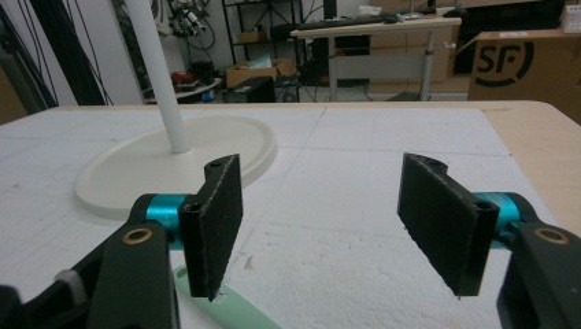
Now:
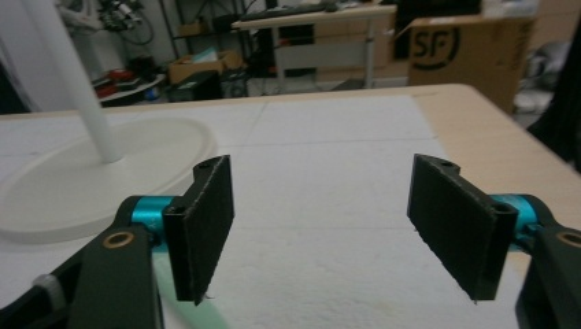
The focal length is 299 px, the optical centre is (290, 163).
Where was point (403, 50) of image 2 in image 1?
[465, 64]
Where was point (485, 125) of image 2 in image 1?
[570, 146]
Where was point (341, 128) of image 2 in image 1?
[404, 138]
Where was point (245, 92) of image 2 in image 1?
[297, 99]
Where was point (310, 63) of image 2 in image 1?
[364, 74]
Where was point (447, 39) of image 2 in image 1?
[517, 54]
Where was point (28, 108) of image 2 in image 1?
[106, 103]
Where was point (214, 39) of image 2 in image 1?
[270, 46]
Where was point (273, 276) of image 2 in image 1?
[333, 276]
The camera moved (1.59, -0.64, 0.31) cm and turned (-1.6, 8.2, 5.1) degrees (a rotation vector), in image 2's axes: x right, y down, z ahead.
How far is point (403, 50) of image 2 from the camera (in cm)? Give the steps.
Same point in image 1: (465, 64)
Lens distortion: small
With the camera's turn undone = (465, 64) rotated by (1.6, -8.2, -5.1) degrees = (404, 49)
Parallax in x = 404 - 403 = 1 px, too small to triangulate
Depth ≈ 242.2 cm
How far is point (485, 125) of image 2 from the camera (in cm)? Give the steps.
Same point in image 1: (570, 146)
Lens distortion: small
With the camera's turn undone = (570, 146) rotated by (1.6, -8.2, -5.1) degrees = (497, 120)
Parallax in x = 497 - 485 = 12 px
Pixels from centre = 497 - 290 = 207 px
Depth = (focal length · move right - pixels from centre · move ahead) / parallax = (299 · 1.59 - 207 · 0.31) / 12 = (475.41 - 64.17) / 12 = 411.24 / 12 = 34.3 cm
